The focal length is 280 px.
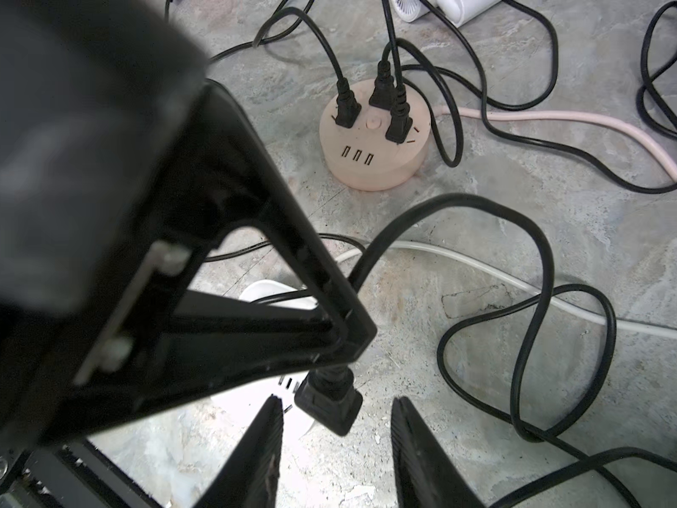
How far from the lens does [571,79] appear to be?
0.984ft

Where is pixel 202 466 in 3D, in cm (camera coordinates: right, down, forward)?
(-10.9, 15.9, 22.8)

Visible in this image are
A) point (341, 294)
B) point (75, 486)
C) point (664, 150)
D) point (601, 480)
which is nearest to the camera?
point (341, 294)

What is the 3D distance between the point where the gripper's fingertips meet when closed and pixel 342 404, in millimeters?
16

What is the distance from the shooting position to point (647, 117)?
0.882 ft

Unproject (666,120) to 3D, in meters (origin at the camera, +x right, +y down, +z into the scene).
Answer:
(0.306, -0.116, 0.271)

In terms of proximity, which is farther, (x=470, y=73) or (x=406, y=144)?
(x=470, y=73)

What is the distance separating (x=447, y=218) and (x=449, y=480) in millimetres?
233

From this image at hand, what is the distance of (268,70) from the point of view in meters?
0.366

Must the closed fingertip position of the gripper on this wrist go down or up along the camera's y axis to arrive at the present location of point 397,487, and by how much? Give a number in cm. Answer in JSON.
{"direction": "down", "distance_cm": 1.8}

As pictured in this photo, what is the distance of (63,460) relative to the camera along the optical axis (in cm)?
24.6

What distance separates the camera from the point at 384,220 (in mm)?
276

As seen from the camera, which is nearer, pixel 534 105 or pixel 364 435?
pixel 364 435

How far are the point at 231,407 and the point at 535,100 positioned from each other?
0.391 m

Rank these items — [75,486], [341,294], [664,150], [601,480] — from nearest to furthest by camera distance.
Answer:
[341,294]
[601,480]
[75,486]
[664,150]

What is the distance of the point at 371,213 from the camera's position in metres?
0.280

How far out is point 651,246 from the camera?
238 mm

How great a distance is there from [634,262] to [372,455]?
0.834ft

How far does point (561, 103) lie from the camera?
0.959 feet

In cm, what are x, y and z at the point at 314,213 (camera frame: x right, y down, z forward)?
(-2.4, -3.9, 28.9)

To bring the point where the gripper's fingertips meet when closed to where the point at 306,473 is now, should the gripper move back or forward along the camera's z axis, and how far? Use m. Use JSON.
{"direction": "forward", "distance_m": 0.122}

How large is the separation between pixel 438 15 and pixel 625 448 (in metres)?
0.407

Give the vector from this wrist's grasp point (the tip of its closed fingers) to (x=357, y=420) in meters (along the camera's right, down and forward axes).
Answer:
(0.017, 0.072, 0.130)

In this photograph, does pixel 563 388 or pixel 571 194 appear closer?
pixel 563 388

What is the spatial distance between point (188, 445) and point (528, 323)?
292 mm

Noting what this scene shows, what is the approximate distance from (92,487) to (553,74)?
22.07 inches

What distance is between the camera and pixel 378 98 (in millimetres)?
274
